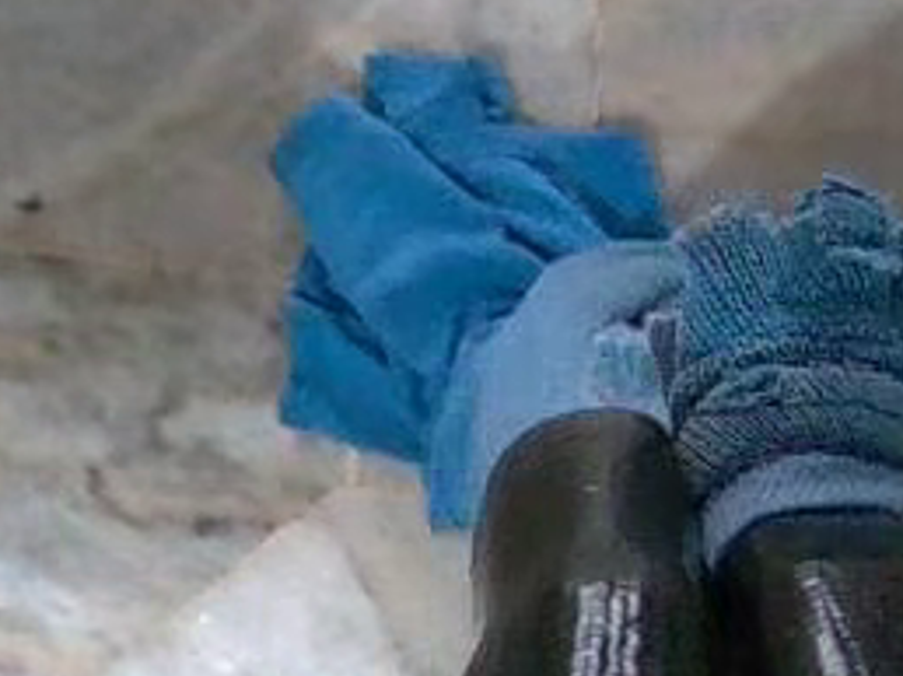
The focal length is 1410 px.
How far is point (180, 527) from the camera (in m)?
0.671
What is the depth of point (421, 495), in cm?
65.4
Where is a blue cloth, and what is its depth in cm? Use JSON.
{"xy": [432, 201], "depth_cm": 62.5}
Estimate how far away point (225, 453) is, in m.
0.668
